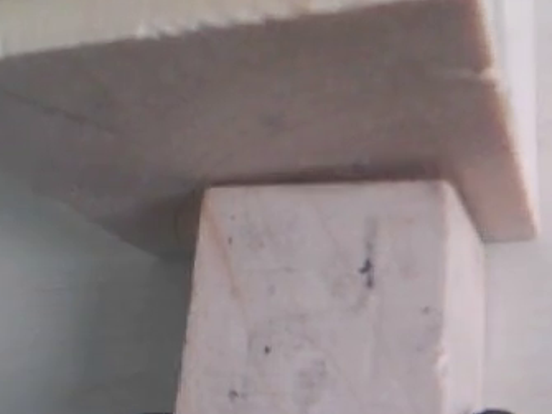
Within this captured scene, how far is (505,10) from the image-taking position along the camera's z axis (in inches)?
3.83

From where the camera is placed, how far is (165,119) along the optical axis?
10.6cm

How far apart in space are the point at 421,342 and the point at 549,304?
45mm

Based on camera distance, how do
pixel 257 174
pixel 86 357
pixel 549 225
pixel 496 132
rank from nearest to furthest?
pixel 496 132
pixel 257 174
pixel 549 225
pixel 86 357

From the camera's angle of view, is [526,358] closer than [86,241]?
Yes

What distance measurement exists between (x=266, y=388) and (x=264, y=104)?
0.039 meters

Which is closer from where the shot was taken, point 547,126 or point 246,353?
point 246,353

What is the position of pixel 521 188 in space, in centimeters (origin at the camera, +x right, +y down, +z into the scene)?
(3.5, -0.3, 11.6)

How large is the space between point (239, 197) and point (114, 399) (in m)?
0.067

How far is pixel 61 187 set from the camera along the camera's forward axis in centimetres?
13.3

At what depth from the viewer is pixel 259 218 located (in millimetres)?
119

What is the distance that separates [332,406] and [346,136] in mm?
36

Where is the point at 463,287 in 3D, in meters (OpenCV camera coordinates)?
(0.028, 0.012, 0.120)

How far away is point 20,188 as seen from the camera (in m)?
0.194

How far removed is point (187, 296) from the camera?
6.63 inches

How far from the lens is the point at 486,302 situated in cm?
14.5

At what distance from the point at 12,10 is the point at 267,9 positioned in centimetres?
3.2

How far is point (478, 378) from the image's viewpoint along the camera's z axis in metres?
0.134

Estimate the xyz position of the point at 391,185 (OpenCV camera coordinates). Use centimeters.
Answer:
(1.6, -0.3, 11.3)

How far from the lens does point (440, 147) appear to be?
103mm

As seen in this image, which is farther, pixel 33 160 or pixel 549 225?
pixel 549 225

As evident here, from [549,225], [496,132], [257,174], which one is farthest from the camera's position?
[549,225]

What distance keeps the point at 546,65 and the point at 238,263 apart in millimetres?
76
